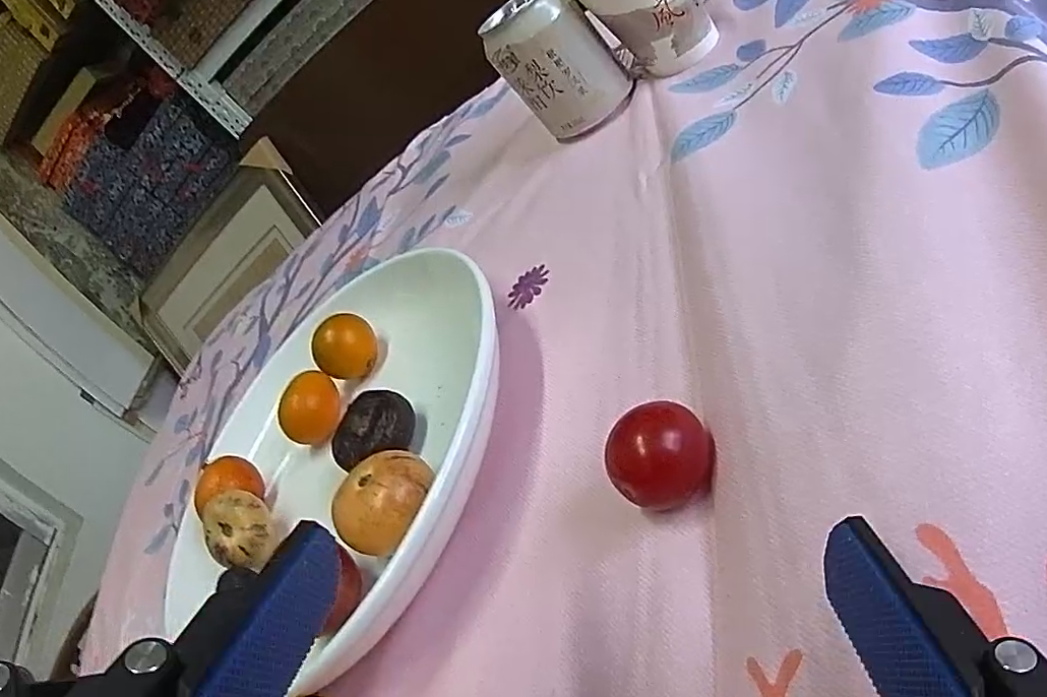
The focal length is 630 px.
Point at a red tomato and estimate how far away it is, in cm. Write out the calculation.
Pixel: (657, 454)
Edges: (605, 455), (713, 455)
Apparent size = 713 - 605 = 108 px
Actual size: about 3.0 cm
Depth = focal length * actual size / apparent size = 630 * 3.0 / 108 = 17.5 cm
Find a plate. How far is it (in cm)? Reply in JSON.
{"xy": [430, 307], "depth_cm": 32.0}
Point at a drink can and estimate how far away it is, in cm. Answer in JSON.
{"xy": [543, 46], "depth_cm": 33.1}
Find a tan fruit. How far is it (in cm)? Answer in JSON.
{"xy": [379, 495], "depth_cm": 20.7}
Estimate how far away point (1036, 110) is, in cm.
15.7
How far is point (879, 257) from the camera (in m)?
0.170
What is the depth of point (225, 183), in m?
1.265
